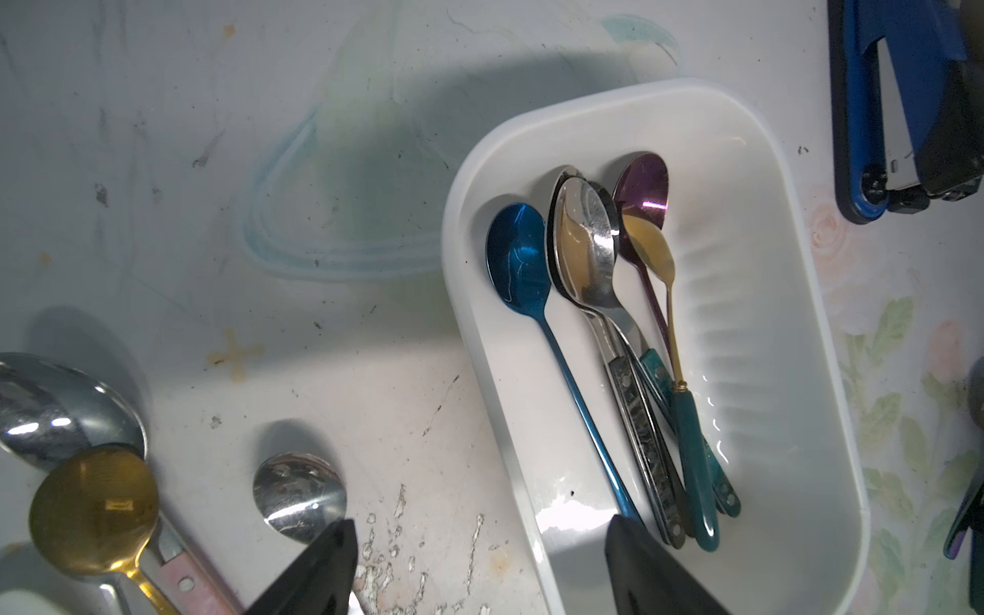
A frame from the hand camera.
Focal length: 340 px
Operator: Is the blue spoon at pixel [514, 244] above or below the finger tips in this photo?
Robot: In the photo, the blue spoon at pixel [514, 244] is above the finger tips.
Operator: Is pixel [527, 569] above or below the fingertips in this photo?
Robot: In the photo, pixel [527, 569] is below the fingertips.
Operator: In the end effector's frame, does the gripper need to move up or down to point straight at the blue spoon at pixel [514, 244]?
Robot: In the gripper's frame, pointing straight at the blue spoon at pixel [514, 244] requires the gripper to move up.
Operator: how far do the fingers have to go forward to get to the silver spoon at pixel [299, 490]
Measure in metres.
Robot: Estimated 0.040 metres.
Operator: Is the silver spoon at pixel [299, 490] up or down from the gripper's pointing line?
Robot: In the end effector's frame, pointing straight at the silver spoon at pixel [299, 490] requires the gripper to move down.
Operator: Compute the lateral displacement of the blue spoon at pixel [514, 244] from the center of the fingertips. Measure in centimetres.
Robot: Roughly 1.5 centimetres right for the blue spoon at pixel [514, 244].
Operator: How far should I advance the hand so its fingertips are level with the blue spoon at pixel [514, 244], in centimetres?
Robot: Still 10.2 centimetres.
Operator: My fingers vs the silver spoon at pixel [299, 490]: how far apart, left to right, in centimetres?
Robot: About 8.0 centimetres left.
